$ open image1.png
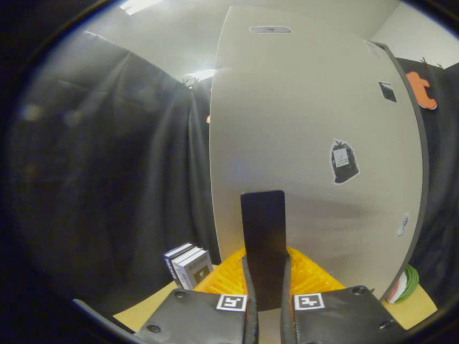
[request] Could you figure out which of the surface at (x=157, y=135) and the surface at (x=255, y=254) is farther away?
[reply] Probably the surface at (x=157, y=135).
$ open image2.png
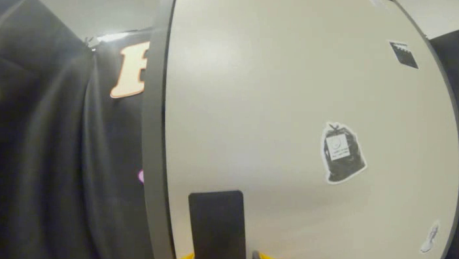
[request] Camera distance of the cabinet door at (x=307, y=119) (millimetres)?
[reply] 158 millimeters.
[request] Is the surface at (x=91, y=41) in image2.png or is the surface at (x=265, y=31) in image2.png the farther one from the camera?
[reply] The surface at (x=91, y=41) in image2.png is the more distant one.
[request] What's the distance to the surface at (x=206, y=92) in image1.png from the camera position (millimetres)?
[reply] That's 1070 millimeters.
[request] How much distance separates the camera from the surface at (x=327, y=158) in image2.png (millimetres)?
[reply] It's about 152 millimeters away.
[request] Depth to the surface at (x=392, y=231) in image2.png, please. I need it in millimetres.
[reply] About 139 millimeters from the camera.
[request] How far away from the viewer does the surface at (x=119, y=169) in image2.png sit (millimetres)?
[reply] About 676 millimeters.
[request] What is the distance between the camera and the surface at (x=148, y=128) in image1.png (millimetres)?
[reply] I'd say 794 millimeters.
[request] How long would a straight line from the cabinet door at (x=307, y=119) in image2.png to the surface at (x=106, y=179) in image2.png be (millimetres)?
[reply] Roughly 732 millimeters in a straight line.
